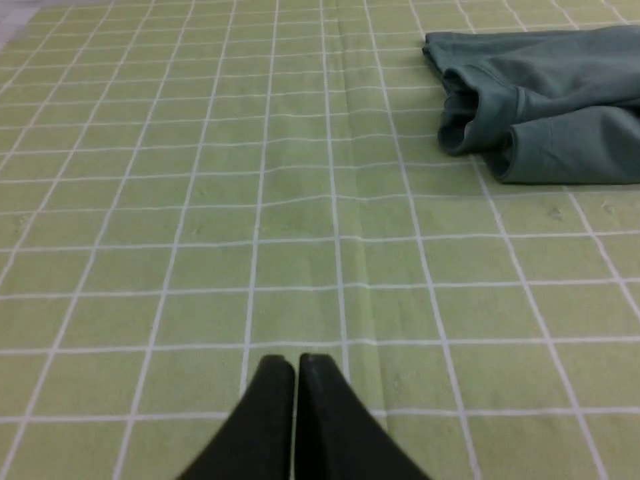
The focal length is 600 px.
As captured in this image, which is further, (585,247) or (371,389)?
(585,247)

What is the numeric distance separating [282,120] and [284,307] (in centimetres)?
20.2

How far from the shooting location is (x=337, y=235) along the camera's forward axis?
0.354m

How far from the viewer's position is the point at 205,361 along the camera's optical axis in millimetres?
284

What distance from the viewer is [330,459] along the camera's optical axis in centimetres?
7.8

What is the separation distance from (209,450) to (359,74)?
0.478 metres

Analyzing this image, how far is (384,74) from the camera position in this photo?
52.2 centimetres

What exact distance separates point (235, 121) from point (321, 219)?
14.5 cm

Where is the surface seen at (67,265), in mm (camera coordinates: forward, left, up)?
(340, 145, -15)

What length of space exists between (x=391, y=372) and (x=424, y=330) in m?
0.031

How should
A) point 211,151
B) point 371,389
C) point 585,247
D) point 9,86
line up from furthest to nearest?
point 9,86 > point 211,151 > point 585,247 > point 371,389

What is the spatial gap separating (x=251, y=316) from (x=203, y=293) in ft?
0.107

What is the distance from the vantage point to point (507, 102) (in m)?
0.386

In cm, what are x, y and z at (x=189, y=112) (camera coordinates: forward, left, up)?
(48.2, 10.5, 10.3)

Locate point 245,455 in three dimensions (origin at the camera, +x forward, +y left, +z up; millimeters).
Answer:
(79, 10, -28)

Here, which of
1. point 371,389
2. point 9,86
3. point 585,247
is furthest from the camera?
point 9,86

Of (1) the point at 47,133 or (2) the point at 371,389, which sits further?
(1) the point at 47,133

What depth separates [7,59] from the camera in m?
0.579

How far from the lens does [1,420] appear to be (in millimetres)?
260

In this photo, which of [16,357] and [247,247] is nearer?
[16,357]

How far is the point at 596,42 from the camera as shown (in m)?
0.470

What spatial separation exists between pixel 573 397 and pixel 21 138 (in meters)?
0.416

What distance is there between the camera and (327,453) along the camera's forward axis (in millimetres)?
80
